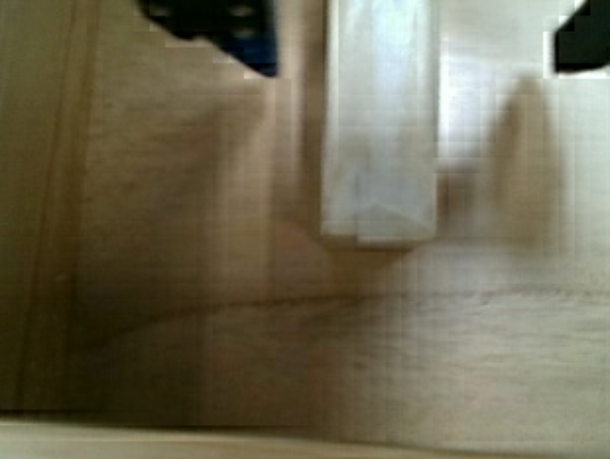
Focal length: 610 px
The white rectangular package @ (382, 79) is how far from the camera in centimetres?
Around 16.5 centimetres.
